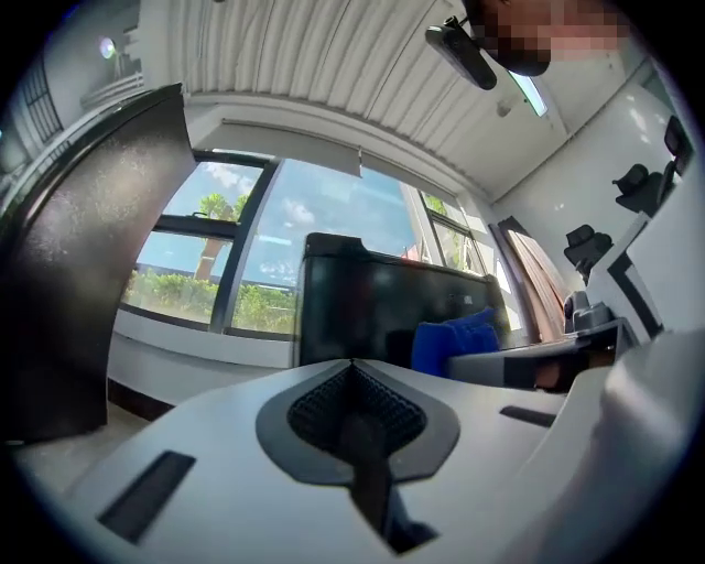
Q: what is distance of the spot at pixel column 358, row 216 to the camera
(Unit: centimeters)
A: 146.3 centimeters
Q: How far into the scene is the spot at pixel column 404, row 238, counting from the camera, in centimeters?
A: 160.6 centimeters
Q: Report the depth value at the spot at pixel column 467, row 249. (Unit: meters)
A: 2.104 meters
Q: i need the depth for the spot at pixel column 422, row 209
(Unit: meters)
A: 1.833 meters
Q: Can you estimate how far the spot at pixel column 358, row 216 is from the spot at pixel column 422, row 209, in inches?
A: 35.9 inches
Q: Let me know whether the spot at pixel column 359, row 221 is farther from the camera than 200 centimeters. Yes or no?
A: no
